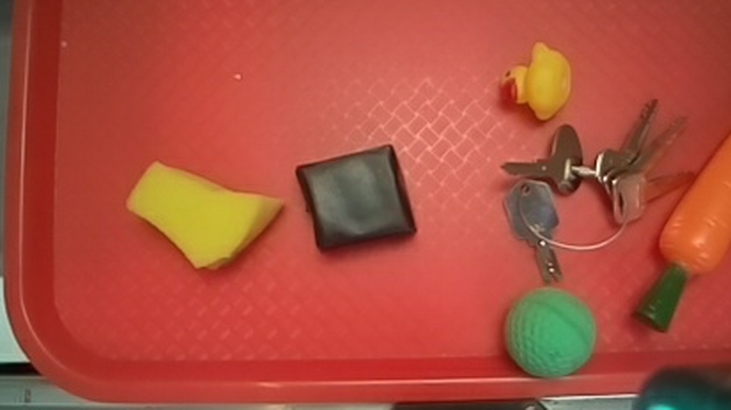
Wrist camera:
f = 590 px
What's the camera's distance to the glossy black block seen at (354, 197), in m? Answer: I'd estimate 0.289m.
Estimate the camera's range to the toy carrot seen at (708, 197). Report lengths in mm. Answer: Maybe 291mm.
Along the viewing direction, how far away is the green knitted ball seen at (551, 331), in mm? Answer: The depth is 273mm.
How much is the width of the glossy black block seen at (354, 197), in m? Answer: That'd be about 0.048m.
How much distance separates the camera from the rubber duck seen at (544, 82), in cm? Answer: It's about 29.3cm away.
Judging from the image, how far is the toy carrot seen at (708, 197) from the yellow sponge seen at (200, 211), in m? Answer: It's about 0.254m.
